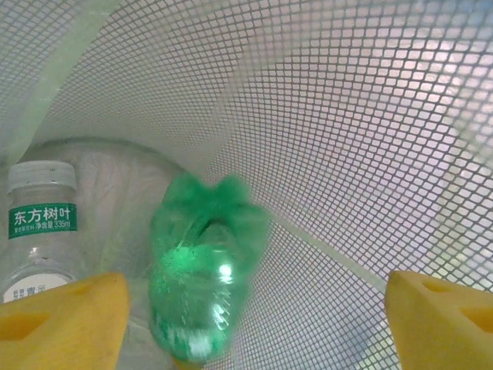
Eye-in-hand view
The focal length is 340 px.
If the image were cropped to keep only x < width / 2, would the bottle @ (40, 259) be cut out?
No.
If I push the bottle @ (40, 259) from its right side, will it move toward the centre or away from the centre of the photo?
Away from the centre.
